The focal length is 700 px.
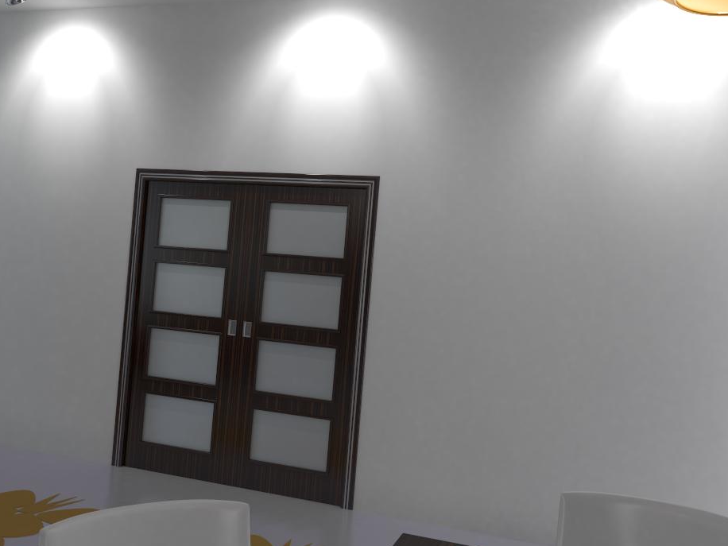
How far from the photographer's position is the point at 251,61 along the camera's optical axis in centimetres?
465

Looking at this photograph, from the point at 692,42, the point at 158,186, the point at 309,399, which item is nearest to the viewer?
the point at 692,42

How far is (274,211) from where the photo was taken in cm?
460

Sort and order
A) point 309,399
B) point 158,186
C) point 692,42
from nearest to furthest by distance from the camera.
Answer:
point 692,42
point 309,399
point 158,186

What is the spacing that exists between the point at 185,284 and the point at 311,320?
953 mm

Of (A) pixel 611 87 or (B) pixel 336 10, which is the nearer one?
(A) pixel 611 87

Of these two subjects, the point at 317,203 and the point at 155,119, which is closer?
the point at 317,203

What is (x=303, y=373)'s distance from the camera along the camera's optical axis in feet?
14.8

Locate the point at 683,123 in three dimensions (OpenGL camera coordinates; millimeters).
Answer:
(1737, 814, -3849)

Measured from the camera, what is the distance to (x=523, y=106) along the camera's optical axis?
162 inches

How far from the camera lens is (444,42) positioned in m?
4.26

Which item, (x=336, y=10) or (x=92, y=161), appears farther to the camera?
(x=92, y=161)

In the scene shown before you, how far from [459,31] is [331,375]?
7.37 ft

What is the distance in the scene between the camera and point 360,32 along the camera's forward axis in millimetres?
4431

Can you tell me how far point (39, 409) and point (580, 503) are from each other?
13.7ft

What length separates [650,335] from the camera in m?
3.86

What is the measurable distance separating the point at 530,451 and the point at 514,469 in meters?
0.14

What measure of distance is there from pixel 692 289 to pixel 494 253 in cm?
108

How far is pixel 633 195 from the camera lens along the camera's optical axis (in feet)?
12.8

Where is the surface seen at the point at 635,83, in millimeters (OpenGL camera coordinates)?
(1509, 1052, -3931)

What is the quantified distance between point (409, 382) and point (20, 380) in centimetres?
292

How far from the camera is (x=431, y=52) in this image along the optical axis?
429 cm

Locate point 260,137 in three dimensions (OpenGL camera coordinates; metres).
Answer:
(-0.68, 0.88, -4.61)
